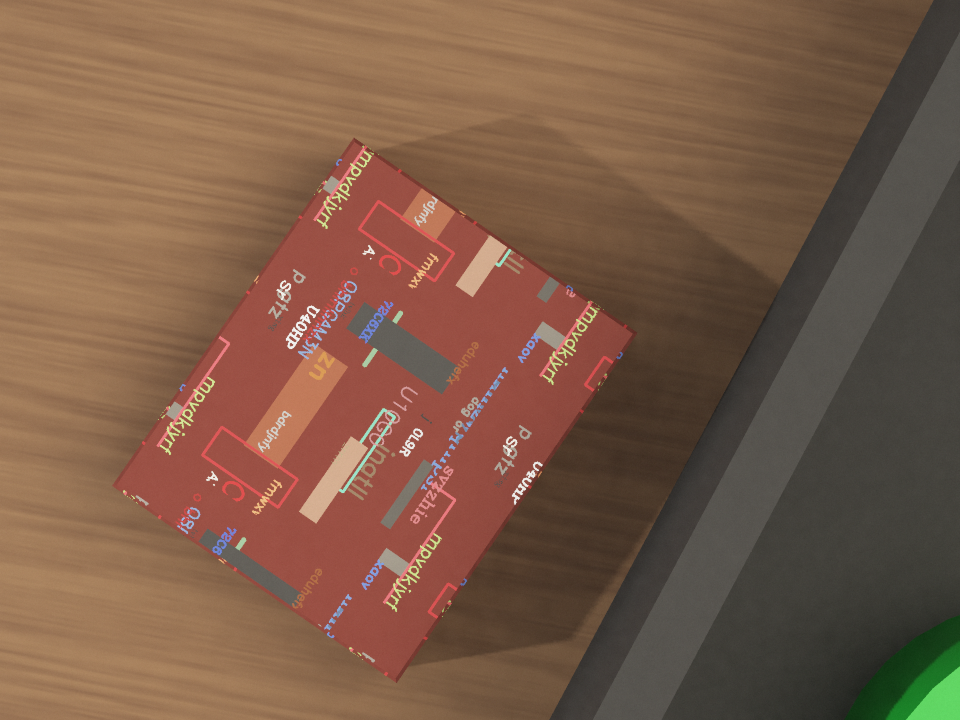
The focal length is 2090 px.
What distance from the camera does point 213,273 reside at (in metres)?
0.475

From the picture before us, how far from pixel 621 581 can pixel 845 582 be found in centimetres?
5.0

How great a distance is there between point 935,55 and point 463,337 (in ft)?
0.373

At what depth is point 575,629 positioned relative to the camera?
0.473 metres

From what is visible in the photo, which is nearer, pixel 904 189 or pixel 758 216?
pixel 904 189

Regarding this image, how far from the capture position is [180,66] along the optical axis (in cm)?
47.7

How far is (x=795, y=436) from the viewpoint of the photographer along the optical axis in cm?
39.9

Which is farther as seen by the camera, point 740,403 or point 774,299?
point 774,299

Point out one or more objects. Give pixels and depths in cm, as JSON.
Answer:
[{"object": "box", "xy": [375, 410], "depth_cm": 44.6}]

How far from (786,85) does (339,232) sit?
0.110m

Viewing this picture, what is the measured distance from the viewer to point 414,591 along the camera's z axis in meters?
0.445

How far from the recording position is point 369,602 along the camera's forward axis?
0.445 metres

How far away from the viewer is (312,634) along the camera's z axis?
0.473 m

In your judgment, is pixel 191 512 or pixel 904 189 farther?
pixel 191 512

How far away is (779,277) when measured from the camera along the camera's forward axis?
18.72 inches

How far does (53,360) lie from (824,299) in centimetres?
17.9

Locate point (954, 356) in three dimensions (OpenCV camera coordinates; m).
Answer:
(0.107, -0.001, 0.472)

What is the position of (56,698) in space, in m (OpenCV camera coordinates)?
(-0.096, 0.077, 0.472)
